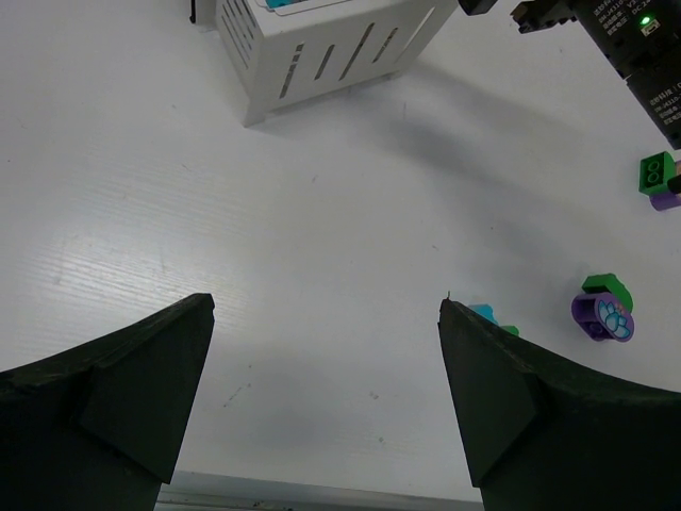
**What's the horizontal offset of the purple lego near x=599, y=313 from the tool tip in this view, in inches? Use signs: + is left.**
-11.3

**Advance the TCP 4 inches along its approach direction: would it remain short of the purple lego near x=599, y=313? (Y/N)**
Y

